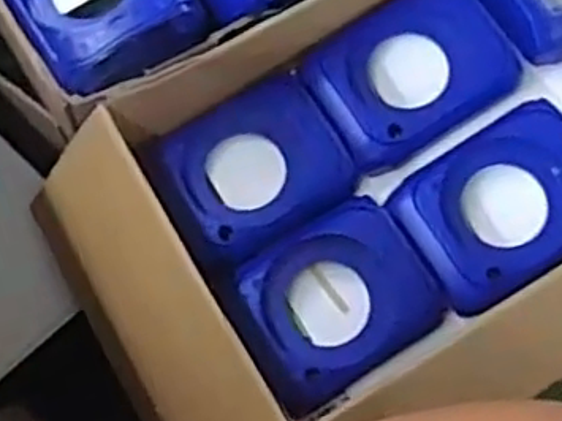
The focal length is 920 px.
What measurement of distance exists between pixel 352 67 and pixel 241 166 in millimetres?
173

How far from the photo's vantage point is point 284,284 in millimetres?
1021

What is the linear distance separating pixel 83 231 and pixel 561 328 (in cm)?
53.8

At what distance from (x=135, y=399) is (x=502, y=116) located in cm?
51.6

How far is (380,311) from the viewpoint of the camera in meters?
1.011

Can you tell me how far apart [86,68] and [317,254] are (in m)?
0.322

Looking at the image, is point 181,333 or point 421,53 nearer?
point 181,333

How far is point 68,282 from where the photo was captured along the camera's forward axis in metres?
1.030

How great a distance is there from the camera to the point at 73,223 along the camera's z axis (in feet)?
3.258

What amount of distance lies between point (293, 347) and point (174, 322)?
0.146 m

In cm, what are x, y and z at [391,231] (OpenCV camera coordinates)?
(12.1, 2.3, 100.9)

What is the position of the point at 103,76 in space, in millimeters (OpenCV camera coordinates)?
(-183, -138, 937)

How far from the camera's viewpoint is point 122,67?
0.942 meters

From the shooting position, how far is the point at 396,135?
103.0cm

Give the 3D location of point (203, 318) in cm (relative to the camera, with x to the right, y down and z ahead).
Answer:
(-7.5, 10.4, 88.8)

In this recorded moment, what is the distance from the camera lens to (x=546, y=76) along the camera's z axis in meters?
1.114

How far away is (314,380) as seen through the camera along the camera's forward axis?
0.970 m

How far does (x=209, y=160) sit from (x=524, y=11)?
0.401 metres

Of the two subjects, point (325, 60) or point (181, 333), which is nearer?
point (181, 333)

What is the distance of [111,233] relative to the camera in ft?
3.149

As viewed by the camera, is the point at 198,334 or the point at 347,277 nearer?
the point at 198,334
